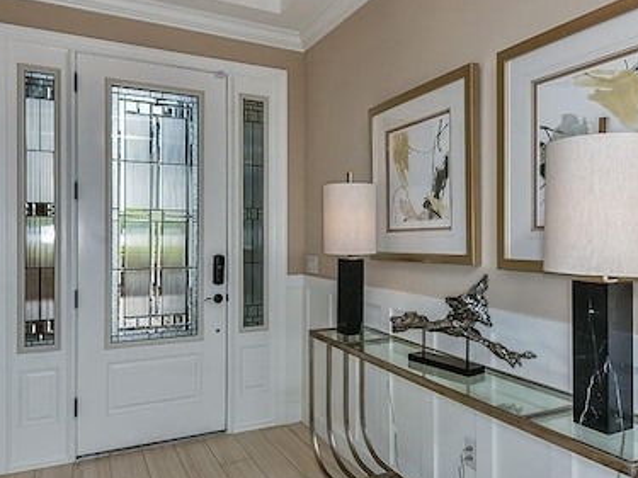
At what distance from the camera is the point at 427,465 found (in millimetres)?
2309

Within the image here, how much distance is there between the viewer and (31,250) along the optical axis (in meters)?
2.93

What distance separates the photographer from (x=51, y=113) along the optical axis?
9.76 feet

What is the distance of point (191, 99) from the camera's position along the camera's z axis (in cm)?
334

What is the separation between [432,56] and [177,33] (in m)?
1.80

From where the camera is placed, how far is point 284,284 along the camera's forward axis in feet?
11.7

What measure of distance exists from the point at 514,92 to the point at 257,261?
2138 mm

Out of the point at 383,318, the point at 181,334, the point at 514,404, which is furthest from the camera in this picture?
the point at 181,334

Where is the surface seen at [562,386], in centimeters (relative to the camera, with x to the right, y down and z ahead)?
(80, 49, 167)

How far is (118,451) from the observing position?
311 cm

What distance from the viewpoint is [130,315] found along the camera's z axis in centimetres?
317

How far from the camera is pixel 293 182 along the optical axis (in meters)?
3.62

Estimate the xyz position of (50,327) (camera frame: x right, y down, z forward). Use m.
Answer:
(-1.55, 0.51, 2.98)

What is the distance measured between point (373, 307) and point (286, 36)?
201 centimetres

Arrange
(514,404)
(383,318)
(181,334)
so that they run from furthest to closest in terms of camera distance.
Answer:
(181,334)
(383,318)
(514,404)

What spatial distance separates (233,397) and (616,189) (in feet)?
9.34

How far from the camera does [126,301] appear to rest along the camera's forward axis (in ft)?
10.4

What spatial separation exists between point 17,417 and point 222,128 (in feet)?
6.83

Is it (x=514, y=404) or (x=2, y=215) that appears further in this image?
(x=2, y=215)

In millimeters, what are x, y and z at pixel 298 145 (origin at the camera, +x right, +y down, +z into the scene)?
(-143, -658, 3638)

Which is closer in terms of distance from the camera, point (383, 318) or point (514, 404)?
point (514, 404)

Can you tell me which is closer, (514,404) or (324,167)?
(514,404)

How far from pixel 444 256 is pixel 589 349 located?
0.92 m
